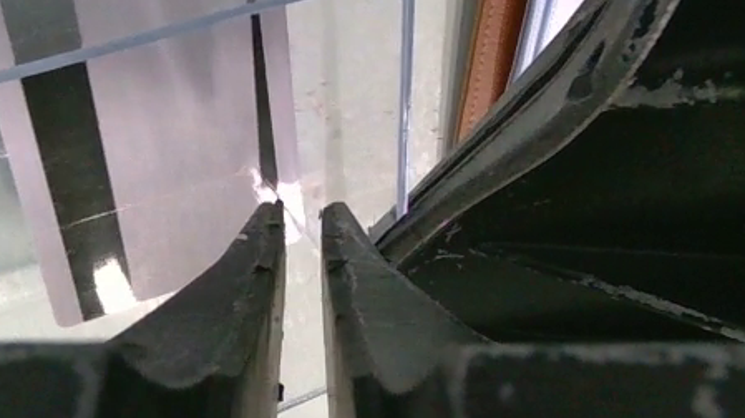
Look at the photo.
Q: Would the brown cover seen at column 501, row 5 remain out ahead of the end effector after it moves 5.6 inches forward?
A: no
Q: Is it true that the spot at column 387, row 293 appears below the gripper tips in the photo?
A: yes
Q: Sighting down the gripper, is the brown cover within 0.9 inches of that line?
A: no
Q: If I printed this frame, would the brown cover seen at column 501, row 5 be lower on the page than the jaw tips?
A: no
